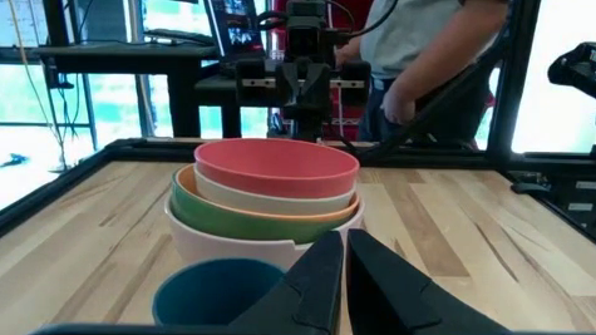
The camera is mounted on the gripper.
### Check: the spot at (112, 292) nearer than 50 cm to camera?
Yes.

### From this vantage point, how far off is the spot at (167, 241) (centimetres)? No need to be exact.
Approx. 48 cm.

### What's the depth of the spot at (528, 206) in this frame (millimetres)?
Approx. 610 mm.

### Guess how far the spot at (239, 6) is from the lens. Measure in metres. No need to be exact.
Approx. 1.41 m.

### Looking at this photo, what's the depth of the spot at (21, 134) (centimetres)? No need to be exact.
Approx. 395 cm.

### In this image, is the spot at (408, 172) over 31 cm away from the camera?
Yes.

